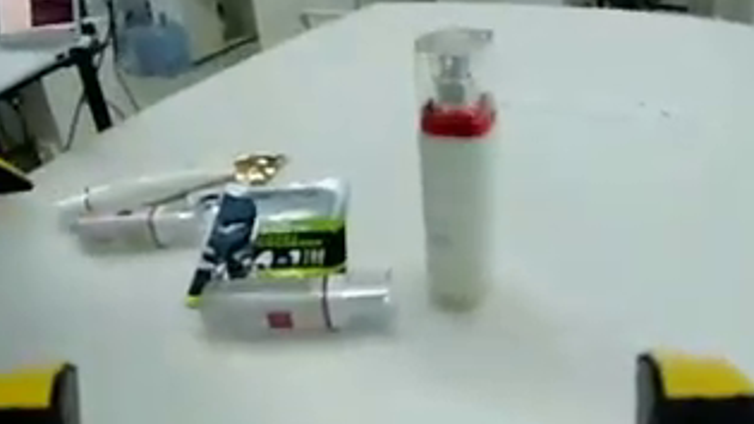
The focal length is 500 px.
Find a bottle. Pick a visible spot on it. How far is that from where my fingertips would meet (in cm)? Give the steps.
Where the fingertips would meet: pixel (398, 345), depth: about 12.8 cm
Bottle: pixel (460, 113), depth: about 25.1 cm
Ahead = object depth - fingertip depth = 25.1 - 12.8 = 12.3 cm
Right of the fingertips: about 4.1 cm
Down from the fingertips: about -6.9 cm
Distance = sqrt(ahead^2 + right^2 + down^2) = sqrt(12.3^2 + 4.1^2 + (-6.9)^2) = 14.7 cm
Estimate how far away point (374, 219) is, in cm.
40.2
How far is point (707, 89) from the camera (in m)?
0.540
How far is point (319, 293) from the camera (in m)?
0.289
